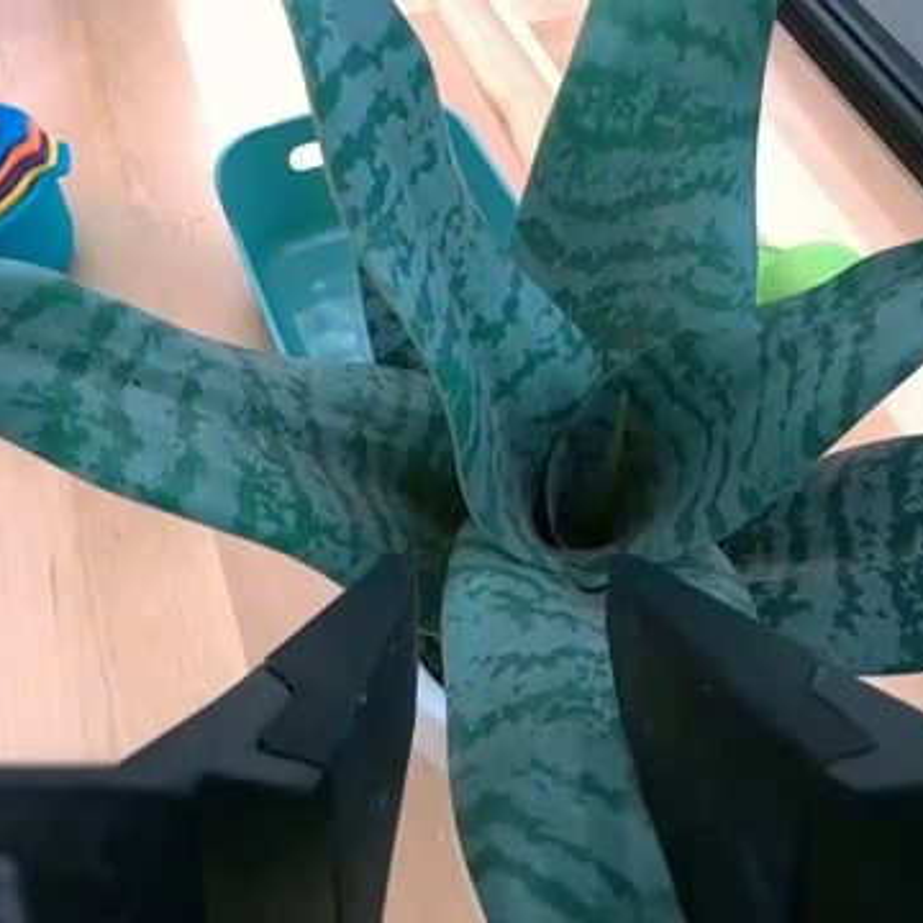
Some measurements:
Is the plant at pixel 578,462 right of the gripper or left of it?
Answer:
right
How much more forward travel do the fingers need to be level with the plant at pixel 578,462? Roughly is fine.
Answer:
6 cm
